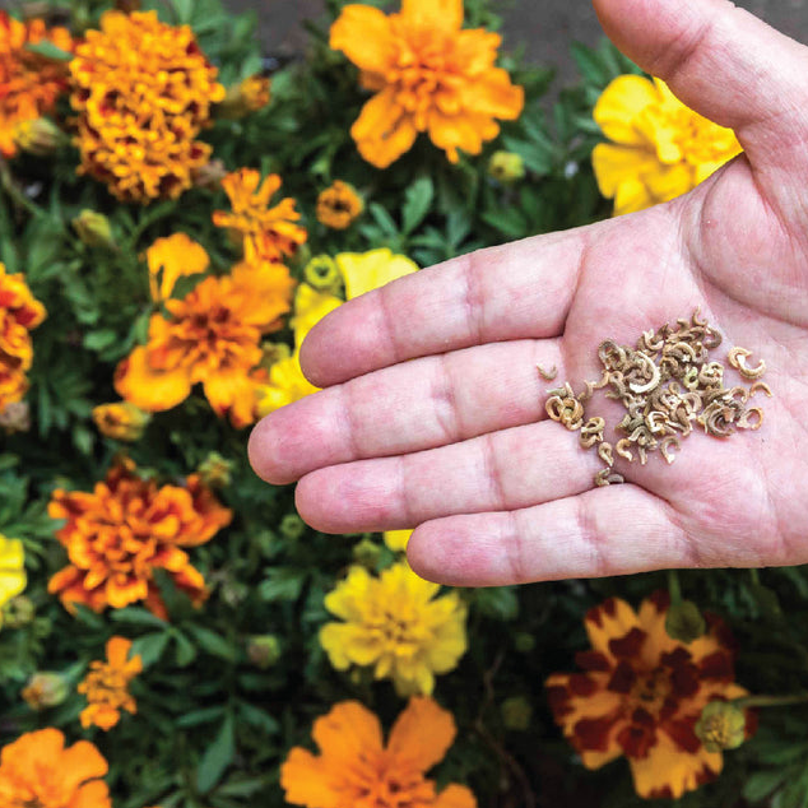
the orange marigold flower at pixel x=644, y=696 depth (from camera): 432 millimeters.
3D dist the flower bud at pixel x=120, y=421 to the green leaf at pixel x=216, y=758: 99 millimeters.
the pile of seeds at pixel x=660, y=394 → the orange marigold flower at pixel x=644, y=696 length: 85 millimeters.
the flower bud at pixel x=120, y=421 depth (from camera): 422 millimeters.
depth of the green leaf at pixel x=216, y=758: 440 millimeters.
